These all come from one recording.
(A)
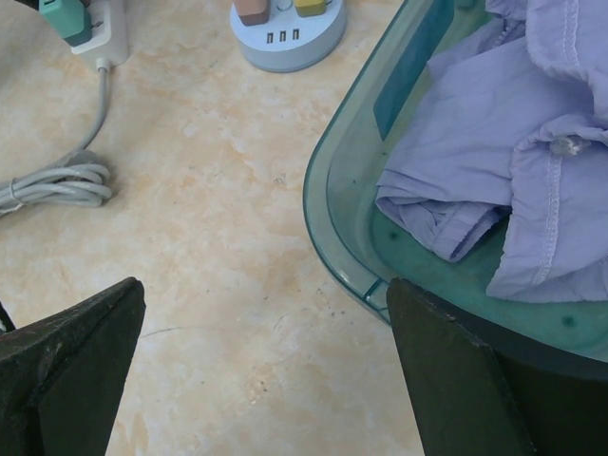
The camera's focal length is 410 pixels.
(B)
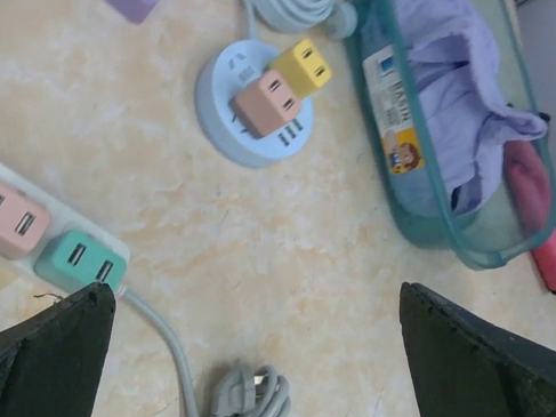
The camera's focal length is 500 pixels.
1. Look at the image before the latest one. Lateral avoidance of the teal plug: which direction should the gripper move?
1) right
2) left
1
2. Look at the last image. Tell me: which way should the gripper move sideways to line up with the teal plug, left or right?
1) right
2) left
2
